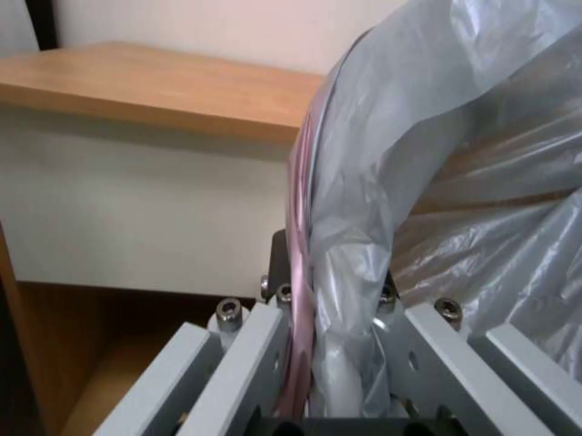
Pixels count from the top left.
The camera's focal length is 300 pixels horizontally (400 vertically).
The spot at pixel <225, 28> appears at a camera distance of 54.0 centimeters.
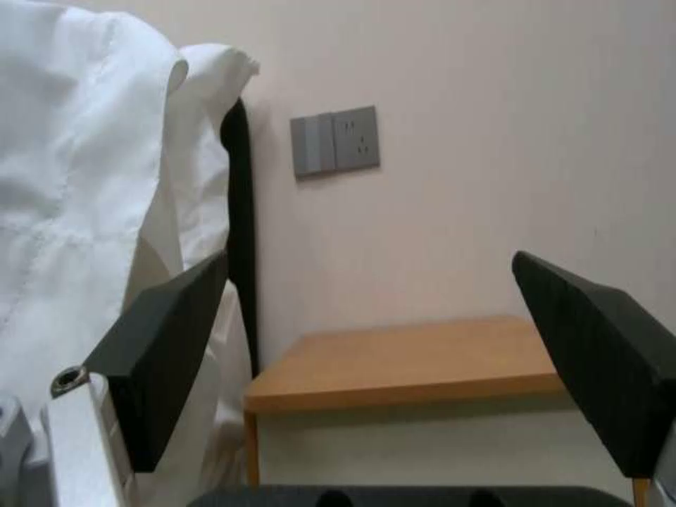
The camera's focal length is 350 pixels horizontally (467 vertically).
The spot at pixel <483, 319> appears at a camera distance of 61.8 centimeters.
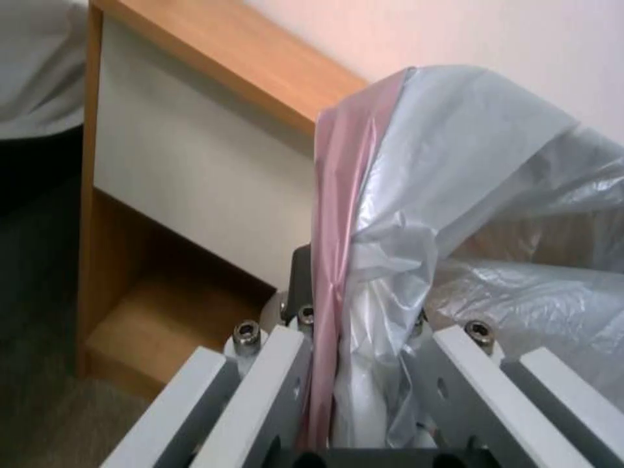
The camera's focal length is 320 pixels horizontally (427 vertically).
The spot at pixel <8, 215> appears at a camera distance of 42.0 centimeters.
